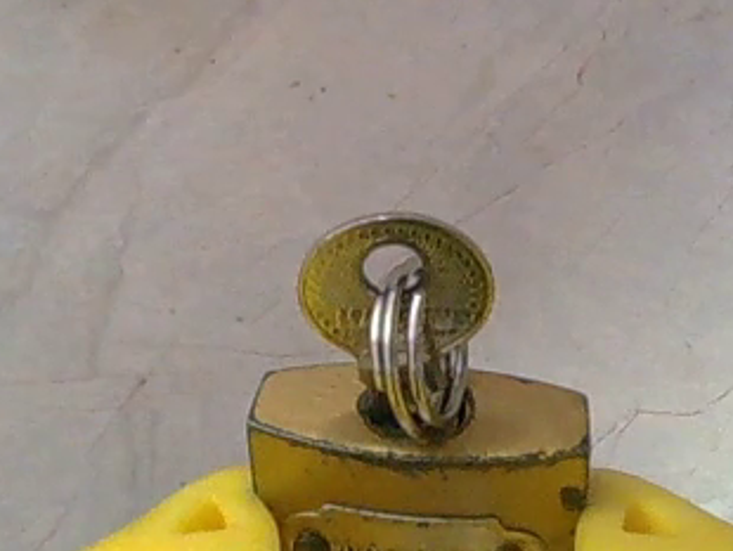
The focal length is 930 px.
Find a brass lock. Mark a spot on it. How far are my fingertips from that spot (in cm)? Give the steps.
Where the fingertips would meet: pixel (429, 536), depth ≈ 9.3 cm
Brass lock: pixel (422, 483), depth ≈ 7.8 cm
Ahead = object depth − fingertip depth = 7.8 − 9.3 = -1.5 cm
Right of the fingertips ≈ -0.1 cm
Down from the fingertips ≈ -1.0 cm
Total distance = √(ahead² + right² + down²) = √((-1.5)² + (-0.1)² + (-1.0)²) = 1.8 cm
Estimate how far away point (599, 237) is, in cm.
28.0
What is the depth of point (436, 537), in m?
0.078
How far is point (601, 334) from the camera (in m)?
0.260
